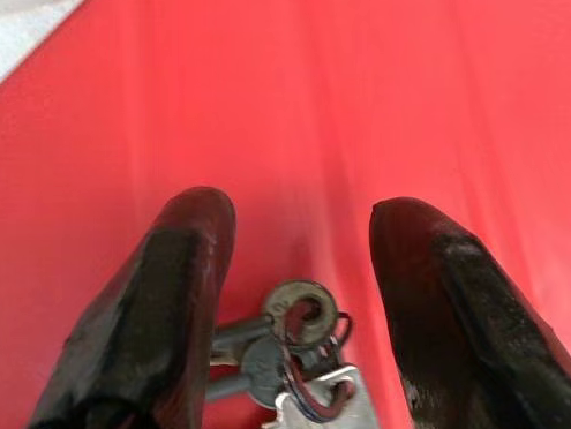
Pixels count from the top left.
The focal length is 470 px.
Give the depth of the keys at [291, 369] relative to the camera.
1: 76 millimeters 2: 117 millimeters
2
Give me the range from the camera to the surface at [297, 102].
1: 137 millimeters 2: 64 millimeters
1
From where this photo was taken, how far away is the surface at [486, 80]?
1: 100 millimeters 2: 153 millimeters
2
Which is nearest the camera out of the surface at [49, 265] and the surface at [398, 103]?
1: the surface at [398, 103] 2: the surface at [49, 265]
2
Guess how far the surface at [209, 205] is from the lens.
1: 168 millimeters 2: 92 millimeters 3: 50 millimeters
2
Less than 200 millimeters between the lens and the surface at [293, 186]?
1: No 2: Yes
2
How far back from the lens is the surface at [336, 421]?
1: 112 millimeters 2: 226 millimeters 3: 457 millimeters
1
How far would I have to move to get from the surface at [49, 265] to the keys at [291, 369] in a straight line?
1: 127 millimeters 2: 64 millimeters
2
